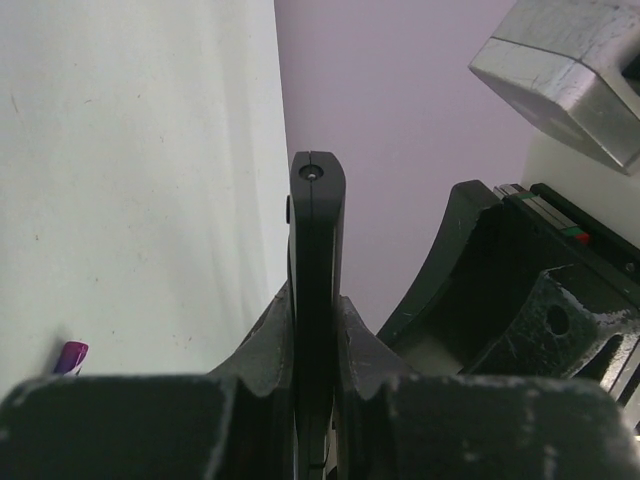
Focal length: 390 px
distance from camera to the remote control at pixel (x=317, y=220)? roughly 9.2 cm
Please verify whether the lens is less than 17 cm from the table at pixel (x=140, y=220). no
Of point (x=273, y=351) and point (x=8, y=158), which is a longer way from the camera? point (x=8, y=158)
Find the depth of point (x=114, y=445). roughly 3.8 cm
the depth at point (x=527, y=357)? roughly 10.9 cm
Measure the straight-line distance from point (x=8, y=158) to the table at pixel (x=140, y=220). roughly 9.6 cm
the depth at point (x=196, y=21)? roughly 35.0 cm
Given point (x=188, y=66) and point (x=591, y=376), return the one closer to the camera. point (x=591, y=376)
